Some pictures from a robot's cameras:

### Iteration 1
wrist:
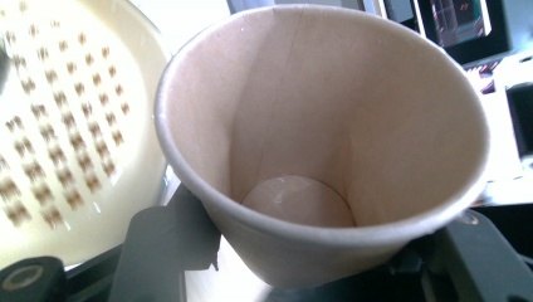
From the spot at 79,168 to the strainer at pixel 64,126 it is 0.9 inches.
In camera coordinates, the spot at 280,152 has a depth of 5.6 inches.
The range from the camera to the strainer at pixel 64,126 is 5.3 inches.

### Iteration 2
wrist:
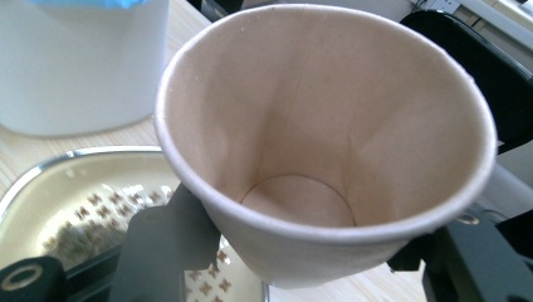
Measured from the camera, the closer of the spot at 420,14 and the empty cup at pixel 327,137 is the empty cup at pixel 327,137.

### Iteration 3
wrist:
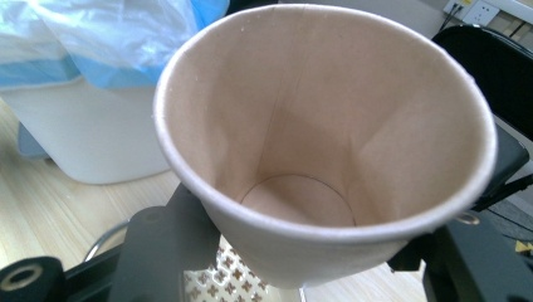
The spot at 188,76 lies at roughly 2.9 inches from the camera.
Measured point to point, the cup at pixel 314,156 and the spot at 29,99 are 8.8 inches apart.
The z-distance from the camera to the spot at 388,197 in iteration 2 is 3.6 inches.

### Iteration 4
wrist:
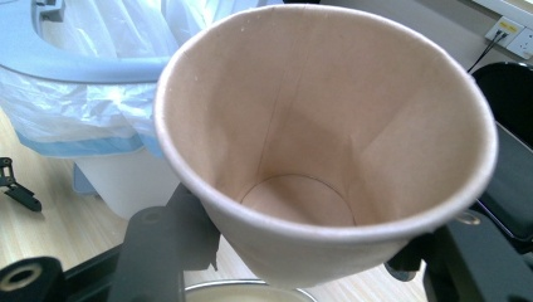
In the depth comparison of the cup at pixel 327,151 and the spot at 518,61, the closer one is the cup at pixel 327,151.
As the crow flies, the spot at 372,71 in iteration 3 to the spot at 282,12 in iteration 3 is 1.4 inches.
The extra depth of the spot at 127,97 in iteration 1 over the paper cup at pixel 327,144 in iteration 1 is 1.2 inches.
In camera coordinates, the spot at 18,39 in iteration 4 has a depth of 6.2 inches.
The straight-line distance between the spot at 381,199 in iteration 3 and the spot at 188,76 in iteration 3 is 3.0 inches.
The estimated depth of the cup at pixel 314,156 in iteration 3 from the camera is 5.8 inches.
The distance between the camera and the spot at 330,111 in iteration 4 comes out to 4.4 inches.
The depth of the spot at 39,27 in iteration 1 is 5.2 inches.
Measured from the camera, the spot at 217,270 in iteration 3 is 8.1 inches away.
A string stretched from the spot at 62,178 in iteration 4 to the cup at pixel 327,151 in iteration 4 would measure 15.4 inches.
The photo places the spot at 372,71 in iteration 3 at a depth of 3.5 inches.
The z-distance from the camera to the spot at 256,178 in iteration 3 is 6.3 inches.
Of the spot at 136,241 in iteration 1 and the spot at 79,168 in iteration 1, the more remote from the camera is the spot at 79,168 in iteration 1.
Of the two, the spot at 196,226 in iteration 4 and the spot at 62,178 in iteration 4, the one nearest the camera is the spot at 196,226 in iteration 4.
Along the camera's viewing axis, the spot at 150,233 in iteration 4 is 2.5 inches out.
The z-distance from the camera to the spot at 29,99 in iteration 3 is 8.3 inches.
